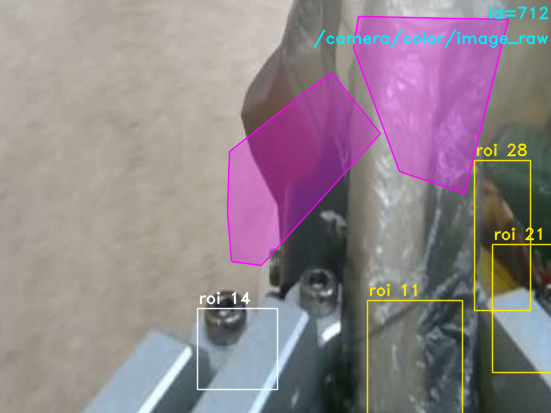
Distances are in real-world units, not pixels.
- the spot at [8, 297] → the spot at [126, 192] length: 14.8 centimeters
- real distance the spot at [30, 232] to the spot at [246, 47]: 33.3 centimeters
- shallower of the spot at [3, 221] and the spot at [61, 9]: the spot at [3, 221]
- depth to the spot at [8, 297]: 50.5 centimeters
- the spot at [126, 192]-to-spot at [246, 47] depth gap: 9.7 centimeters
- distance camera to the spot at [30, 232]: 53.5 centimeters
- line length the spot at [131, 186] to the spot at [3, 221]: 14.8 centimeters
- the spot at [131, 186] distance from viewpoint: 55.9 centimeters
